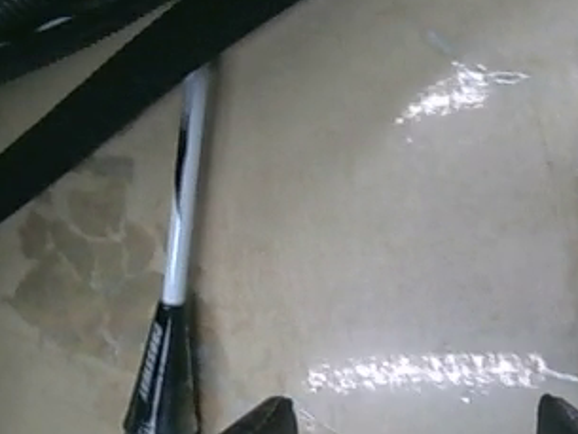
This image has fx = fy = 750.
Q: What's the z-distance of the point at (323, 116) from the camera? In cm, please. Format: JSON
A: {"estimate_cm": 23.2}
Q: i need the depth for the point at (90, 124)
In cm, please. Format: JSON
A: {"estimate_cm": 28.1}
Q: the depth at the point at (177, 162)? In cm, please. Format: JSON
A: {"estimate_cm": 25.7}
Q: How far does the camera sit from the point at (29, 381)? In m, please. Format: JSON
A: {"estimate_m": 0.323}
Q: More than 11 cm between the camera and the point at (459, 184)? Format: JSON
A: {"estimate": true}
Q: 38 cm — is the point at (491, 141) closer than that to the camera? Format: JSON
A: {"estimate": true}
